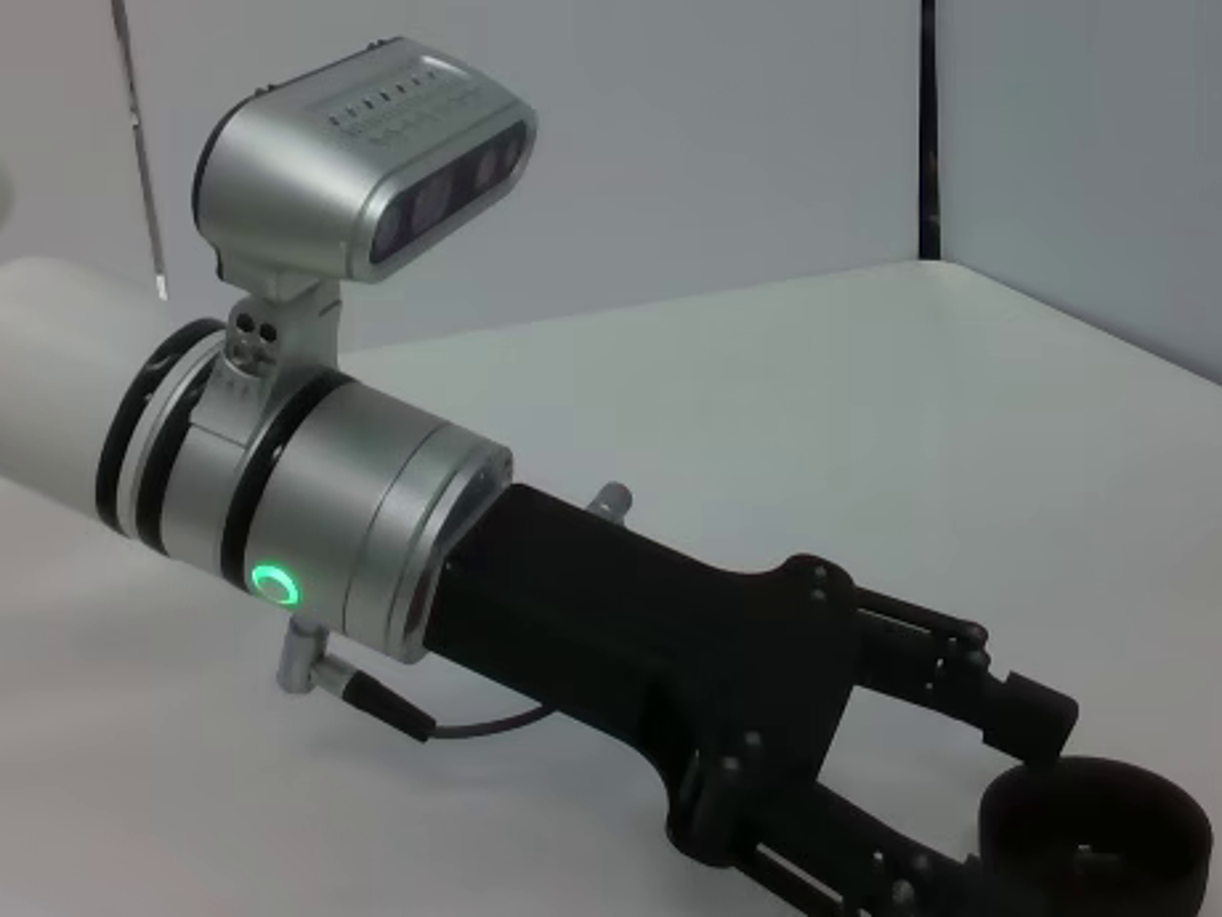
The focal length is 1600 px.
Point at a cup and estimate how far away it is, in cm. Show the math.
Location: (1095, 843)
Edge pixels: (981, 835), (1212, 835)
Size in pixels = 1212 - 981 = 231 px
Actual size ≈ 5.3 cm
Depth = focal length * actual size / size in pixels = 1600 * 5.3 / 231 = 36.7 cm
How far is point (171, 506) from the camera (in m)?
0.373
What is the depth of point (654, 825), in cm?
42.1
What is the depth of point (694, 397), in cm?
71.8
